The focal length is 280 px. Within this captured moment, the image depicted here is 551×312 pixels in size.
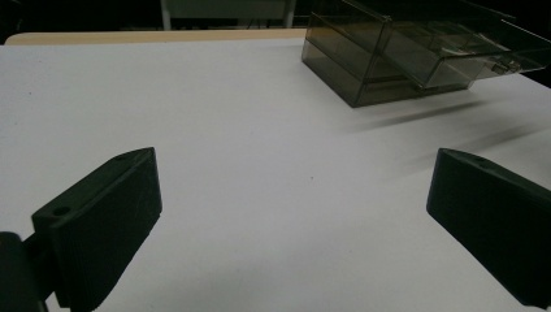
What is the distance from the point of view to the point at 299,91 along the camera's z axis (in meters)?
0.362

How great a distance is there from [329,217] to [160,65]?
284 mm

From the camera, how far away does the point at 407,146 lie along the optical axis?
31.0 cm

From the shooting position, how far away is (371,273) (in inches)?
7.57

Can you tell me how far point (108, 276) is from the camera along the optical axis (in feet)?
0.217

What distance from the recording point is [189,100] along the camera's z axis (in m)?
0.310

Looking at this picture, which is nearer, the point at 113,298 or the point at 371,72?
the point at 113,298

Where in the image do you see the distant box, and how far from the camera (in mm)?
(403, 59), 283 mm

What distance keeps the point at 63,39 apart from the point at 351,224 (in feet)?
1.558

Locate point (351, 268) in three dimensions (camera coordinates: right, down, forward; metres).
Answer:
(0.052, 0.077, 0.193)

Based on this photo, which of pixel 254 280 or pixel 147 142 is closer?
pixel 254 280

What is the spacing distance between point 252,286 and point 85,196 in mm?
136

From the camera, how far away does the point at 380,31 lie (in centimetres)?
28.9

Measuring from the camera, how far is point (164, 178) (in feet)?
0.741

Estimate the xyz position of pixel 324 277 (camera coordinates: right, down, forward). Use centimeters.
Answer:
(3.2, 8.0, 18.5)

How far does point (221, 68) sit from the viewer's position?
377mm

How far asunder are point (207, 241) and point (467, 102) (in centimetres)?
42.3

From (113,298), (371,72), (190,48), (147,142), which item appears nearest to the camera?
(113,298)
